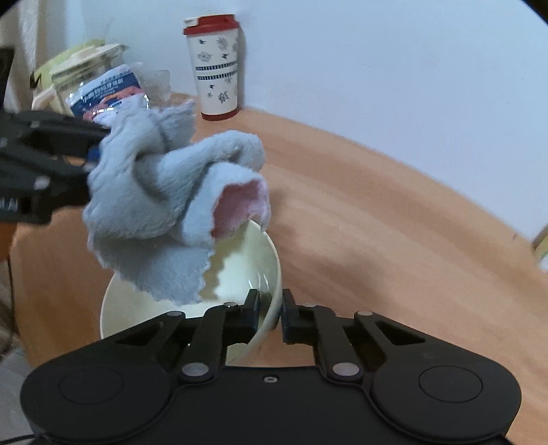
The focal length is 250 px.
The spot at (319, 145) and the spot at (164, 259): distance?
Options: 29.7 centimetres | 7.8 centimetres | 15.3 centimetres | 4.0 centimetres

29.7 centimetres

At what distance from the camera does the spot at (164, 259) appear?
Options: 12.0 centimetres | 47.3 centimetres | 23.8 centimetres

12.0 centimetres

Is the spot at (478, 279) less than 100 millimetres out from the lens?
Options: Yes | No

No

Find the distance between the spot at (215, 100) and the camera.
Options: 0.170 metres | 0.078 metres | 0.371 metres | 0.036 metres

0.371 metres

